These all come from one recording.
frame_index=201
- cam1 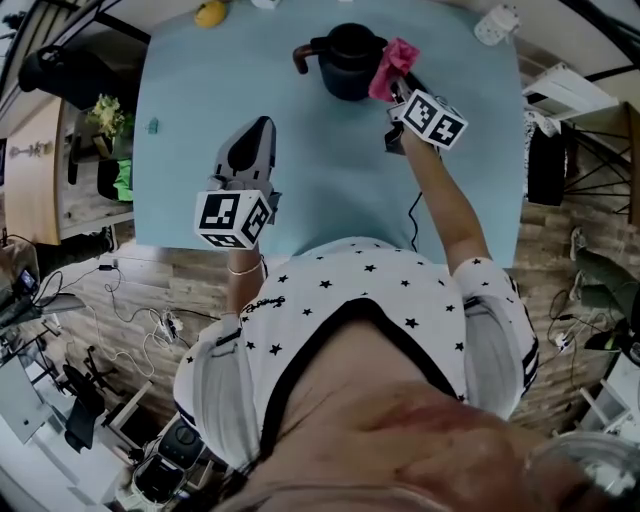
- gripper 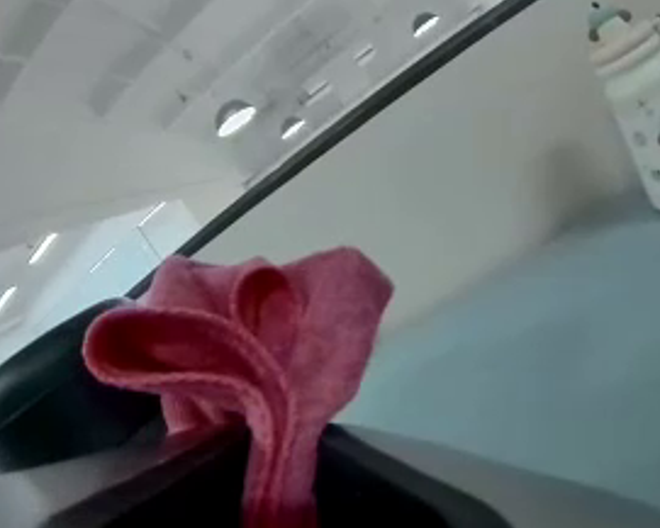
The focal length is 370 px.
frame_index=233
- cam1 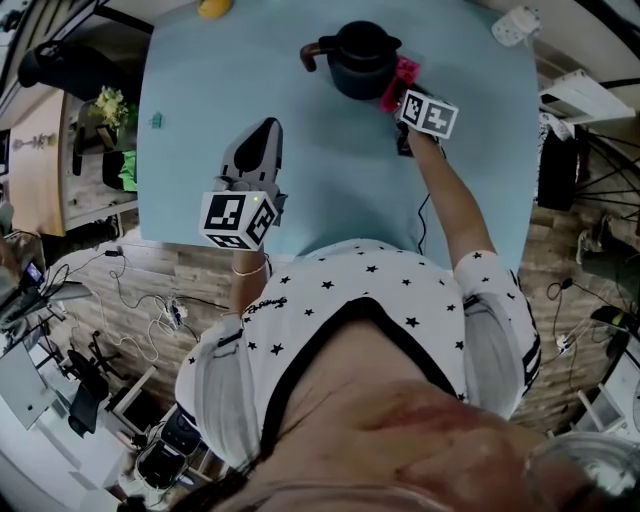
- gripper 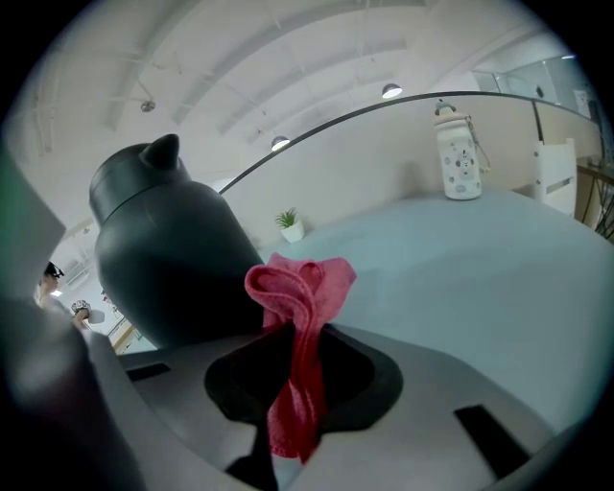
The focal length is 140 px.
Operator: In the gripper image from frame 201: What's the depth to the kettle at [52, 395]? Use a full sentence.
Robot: The kettle at [52, 395] sits 0.11 meters from the camera.
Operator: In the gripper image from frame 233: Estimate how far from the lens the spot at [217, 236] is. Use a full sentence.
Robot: The z-distance from the camera to the spot at [217, 236] is 0.09 meters.
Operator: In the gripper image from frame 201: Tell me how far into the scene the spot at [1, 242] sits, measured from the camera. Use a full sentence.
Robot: Looking through the camera, the spot at [1, 242] is about 2.35 meters away.
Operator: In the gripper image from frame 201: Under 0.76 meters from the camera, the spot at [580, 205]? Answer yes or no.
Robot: yes
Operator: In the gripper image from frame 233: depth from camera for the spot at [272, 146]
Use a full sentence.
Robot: The camera sees the spot at [272, 146] at a depth of 3.08 meters.
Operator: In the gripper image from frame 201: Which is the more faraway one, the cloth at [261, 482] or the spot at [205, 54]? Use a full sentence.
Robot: Of the pair the cloth at [261, 482] and the spot at [205, 54], the one farther out is the spot at [205, 54].
